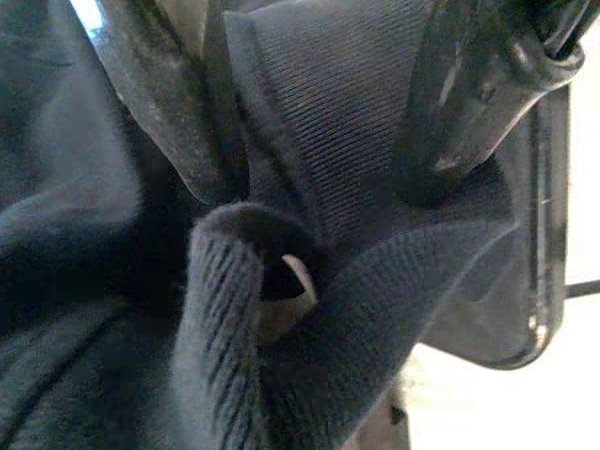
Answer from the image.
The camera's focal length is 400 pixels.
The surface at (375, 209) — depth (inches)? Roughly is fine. Roughly 4 in.
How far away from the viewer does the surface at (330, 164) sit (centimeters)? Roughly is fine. Close to 10 cm.
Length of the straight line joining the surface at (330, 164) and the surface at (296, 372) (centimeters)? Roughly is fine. It comes to 5 cm.
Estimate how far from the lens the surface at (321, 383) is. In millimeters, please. I'd estimate 66 mm.
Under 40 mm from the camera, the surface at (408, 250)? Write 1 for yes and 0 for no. 0
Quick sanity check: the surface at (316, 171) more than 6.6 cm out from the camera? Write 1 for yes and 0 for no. 1
